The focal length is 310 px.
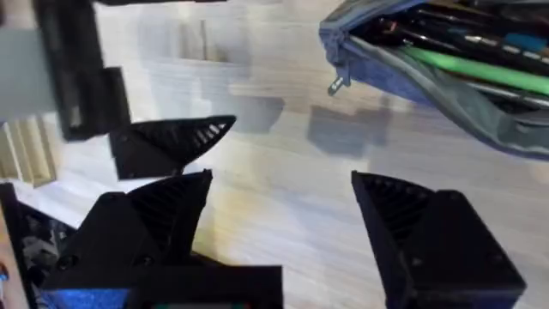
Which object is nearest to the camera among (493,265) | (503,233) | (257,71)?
(493,265)

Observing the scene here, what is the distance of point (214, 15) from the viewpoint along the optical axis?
35.7 centimetres

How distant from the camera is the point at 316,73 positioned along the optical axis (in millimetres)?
319

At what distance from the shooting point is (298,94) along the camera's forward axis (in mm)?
334

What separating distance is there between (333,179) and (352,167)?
26 millimetres

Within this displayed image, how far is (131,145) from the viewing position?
24.8 cm

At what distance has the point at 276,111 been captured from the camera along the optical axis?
1.154ft

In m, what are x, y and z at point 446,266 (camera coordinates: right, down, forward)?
(0.056, 0.039, 0.105)

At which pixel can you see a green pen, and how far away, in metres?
[480, 70], 0.215 metres

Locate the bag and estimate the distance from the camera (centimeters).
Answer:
(437, 73), 19.9 centimeters

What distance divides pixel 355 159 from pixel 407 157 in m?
0.050

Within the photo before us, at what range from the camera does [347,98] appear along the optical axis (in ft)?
1.020

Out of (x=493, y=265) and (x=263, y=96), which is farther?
(x=263, y=96)

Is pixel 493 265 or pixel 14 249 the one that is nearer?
pixel 493 265

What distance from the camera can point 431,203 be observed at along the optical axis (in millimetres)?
134

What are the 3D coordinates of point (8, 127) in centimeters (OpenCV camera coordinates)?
(-49.3, -4.1, 57.2)

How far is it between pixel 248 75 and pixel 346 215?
191 mm

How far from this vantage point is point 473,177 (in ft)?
0.909

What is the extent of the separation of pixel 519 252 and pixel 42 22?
1.342ft
